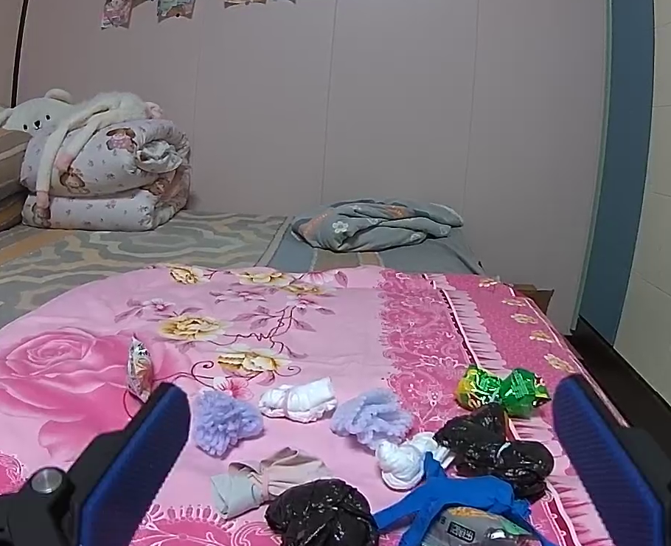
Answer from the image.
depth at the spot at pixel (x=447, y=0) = 1.61 metres.
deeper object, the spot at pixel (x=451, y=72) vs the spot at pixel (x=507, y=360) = The spot at pixel (x=451, y=72).
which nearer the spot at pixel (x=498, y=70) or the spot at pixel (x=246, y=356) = The spot at pixel (x=246, y=356).
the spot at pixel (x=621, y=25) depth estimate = 1.41 metres.
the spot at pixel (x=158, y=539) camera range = 0.28 metres.
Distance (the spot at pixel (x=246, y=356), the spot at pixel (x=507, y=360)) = 0.37 metres.
